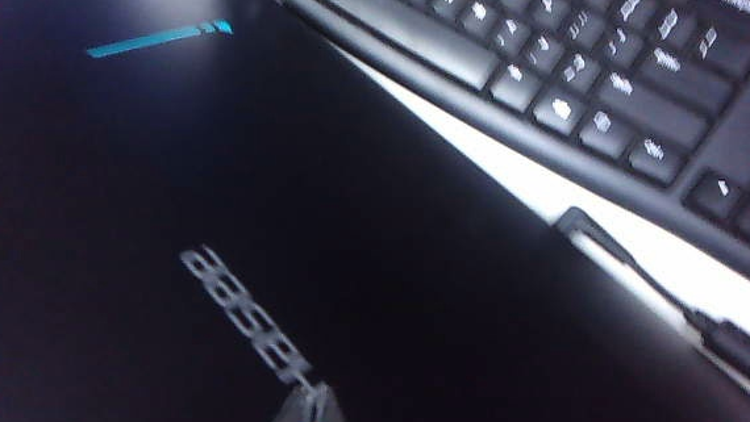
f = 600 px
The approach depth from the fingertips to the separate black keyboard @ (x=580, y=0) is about 0.226m.
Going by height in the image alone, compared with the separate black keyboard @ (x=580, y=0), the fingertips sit lower.
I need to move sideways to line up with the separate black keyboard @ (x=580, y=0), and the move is 0.106m to the right.
